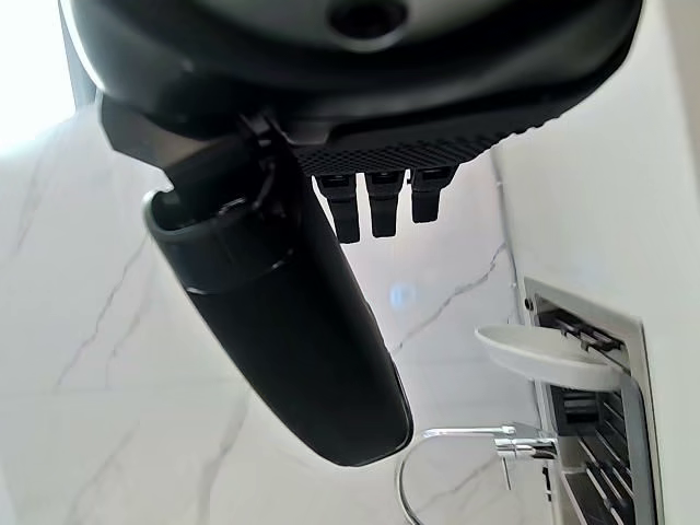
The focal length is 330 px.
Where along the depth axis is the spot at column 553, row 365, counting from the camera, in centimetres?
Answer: 33.3 cm.
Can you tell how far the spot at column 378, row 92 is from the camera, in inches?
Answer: 2.1 in.
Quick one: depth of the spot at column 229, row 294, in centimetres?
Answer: 6.5 cm.
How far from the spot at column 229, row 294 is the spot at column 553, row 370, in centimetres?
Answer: 36.8 cm.
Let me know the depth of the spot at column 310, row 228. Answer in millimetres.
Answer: 67 mm.
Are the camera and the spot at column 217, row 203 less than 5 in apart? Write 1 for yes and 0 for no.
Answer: 1
